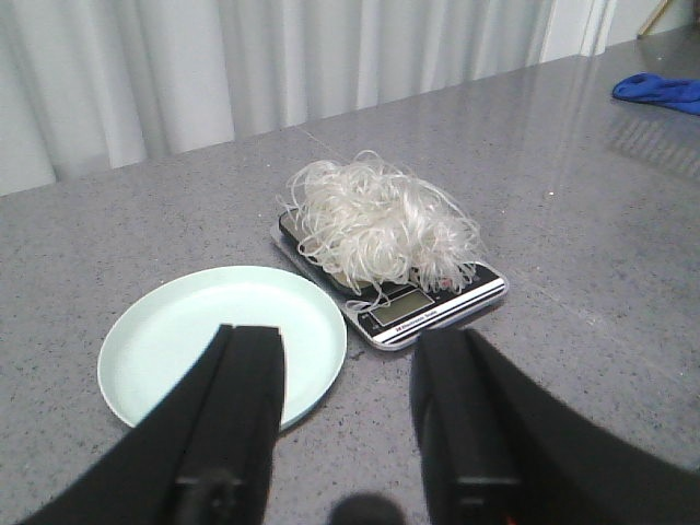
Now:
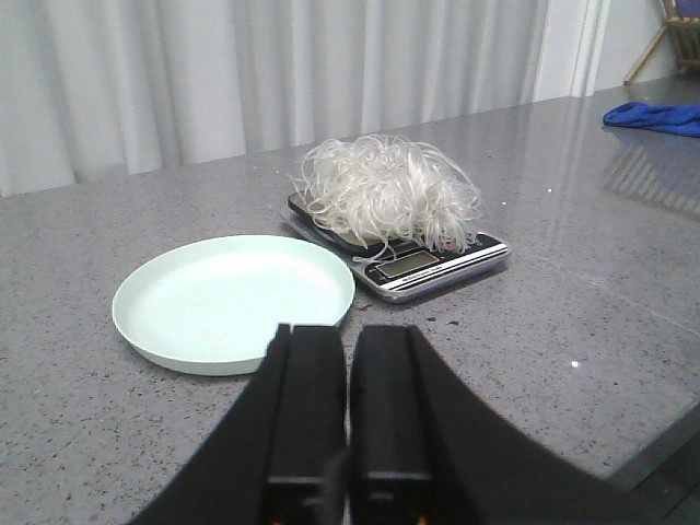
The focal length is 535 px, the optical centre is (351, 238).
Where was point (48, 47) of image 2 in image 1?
[16, 40]
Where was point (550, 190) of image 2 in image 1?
[552, 193]
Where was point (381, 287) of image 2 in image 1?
[374, 339]
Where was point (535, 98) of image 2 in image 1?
[543, 57]
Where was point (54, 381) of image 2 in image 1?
[43, 455]
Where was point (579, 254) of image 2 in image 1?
[577, 282]
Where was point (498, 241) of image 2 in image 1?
[496, 274]
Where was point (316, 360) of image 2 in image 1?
on the gripper
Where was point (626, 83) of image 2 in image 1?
[639, 37]
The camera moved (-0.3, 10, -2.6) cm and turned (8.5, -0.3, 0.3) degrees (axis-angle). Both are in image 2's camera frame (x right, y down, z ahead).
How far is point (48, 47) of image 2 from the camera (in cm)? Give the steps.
Same point in image 1: (16, 40)
Lens distortion: small
With the camera's turn undone = (16, 40) rotated by (-8.5, 0.3, -0.3) degrees = (33, 128)
Shift in y = 128 - 47 = 81 px
Pixels from centre = 128 - 238 = -110 px
Depth = (focal length * move down - pixels from centre * move ahead) / shift = (535 * 10 - (-110) * (-2.6)) / 81 = (5350 - 286) / 81 = 5064 / 81 = 62.5 cm
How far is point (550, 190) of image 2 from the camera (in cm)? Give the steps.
Same point in image 1: (552, 193)
Lens distortion: small
With the camera's turn undone = (552, 193) rotated by (-8.5, 0.3, -0.3) degrees = (555, 271)
Shift in y = 271 - 190 = 81 px
Pixels from centre = 271 - 238 = 33 px
Depth = (focal length * move down - pixels from centre * move ahead) / shift = (535 * 10 - 33 * (-2.6)) / 81 = (5350 - (-85.8)) / 81 = 5435.8 / 81 = 67.1 cm
